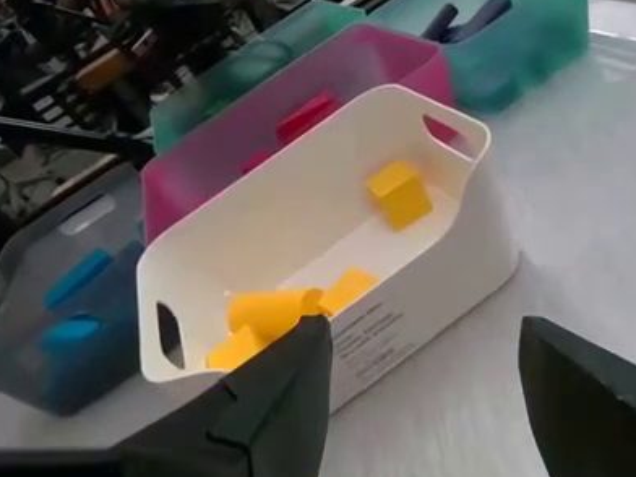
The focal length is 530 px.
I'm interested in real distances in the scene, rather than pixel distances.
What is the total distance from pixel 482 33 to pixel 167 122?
1.340 feet

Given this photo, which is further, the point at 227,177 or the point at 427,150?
the point at 227,177

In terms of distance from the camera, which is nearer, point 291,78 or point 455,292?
point 455,292

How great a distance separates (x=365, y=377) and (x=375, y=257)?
95mm

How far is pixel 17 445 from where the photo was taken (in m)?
0.407

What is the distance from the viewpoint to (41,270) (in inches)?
20.88

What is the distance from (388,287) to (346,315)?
2.3cm

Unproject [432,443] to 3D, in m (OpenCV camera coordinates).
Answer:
(0.051, 0.092, 0.231)

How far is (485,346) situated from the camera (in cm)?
25.1

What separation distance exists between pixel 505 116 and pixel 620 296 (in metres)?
0.187

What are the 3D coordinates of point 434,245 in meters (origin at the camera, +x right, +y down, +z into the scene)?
(0.053, 0.003, 0.238)

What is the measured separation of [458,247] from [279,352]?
17.4cm

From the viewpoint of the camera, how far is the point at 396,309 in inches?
9.77

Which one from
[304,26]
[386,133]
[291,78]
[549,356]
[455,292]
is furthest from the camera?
[304,26]

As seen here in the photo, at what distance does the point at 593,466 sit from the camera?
2.84 inches

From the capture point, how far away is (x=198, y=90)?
660 millimetres

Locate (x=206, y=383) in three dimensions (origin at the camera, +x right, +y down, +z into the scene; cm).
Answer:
(-4.6, 6.1, 22.9)

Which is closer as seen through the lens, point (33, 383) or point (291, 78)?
point (33, 383)

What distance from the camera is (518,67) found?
1.262 feet

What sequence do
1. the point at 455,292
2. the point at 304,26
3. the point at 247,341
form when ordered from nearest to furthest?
1. the point at 455,292
2. the point at 247,341
3. the point at 304,26

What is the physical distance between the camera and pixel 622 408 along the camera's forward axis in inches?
2.55

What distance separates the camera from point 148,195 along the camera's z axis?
0.460 m

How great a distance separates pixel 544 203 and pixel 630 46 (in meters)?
0.161
